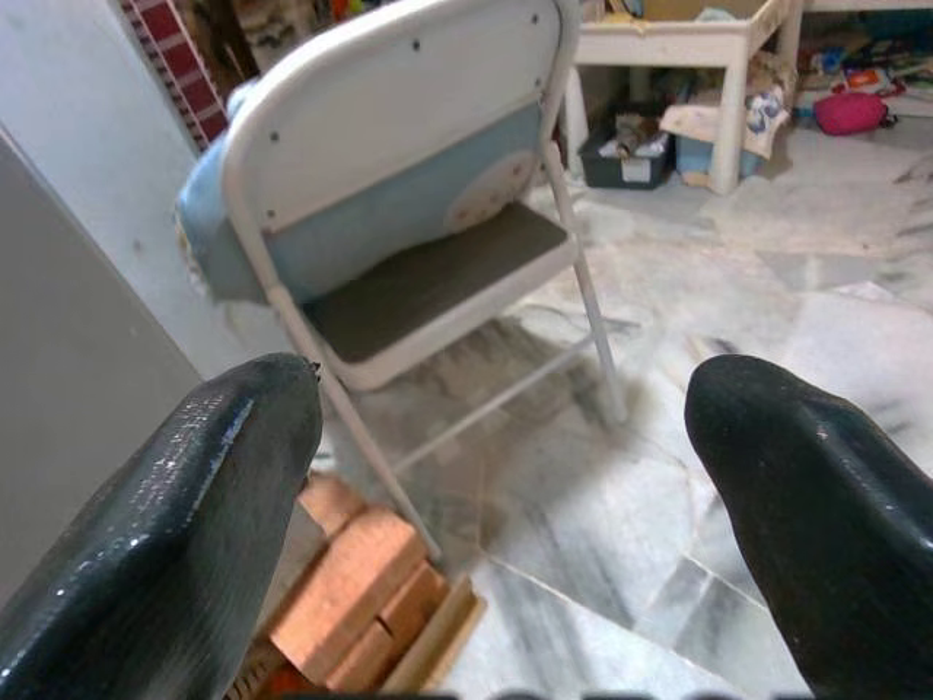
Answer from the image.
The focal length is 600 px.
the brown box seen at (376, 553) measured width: 4 in
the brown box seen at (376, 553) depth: 29 in
